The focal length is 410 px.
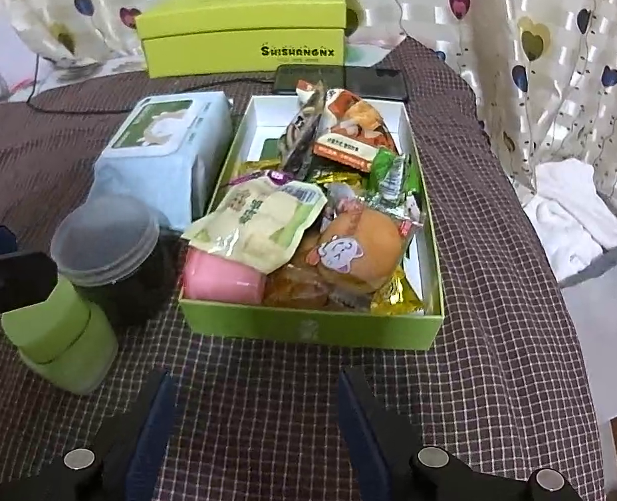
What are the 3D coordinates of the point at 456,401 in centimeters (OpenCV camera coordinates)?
(8.6, 8.4, 21.1)

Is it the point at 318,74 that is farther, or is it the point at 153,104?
the point at 318,74

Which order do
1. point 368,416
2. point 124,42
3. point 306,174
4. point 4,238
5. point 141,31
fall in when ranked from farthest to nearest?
point 124,42 > point 141,31 > point 306,174 > point 4,238 > point 368,416

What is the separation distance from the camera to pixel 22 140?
0.414 m

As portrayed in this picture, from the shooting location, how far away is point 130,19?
568mm

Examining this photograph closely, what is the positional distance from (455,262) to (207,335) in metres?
0.179

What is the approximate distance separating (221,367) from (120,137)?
0.639ft

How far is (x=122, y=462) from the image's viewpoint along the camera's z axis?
0.070 metres

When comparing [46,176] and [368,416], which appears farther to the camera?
[46,176]

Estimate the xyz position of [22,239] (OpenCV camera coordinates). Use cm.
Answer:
(-25.2, -1.3, 29.8)

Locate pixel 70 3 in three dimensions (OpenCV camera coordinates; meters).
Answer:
(-0.380, -0.428, 0.509)

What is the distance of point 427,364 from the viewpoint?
229mm

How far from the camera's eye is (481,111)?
67.7cm

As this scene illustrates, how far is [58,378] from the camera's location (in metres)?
0.188

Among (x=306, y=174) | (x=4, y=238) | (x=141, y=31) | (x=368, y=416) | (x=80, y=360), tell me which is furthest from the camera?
(x=141, y=31)

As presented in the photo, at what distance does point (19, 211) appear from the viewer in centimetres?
32.6

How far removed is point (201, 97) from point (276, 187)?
145mm

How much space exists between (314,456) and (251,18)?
0.485 metres

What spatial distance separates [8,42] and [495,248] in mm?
884

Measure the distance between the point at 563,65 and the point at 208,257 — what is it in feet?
2.143

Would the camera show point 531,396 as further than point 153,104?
No

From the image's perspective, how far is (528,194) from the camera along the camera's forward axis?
0.656 m

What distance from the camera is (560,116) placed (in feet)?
2.112
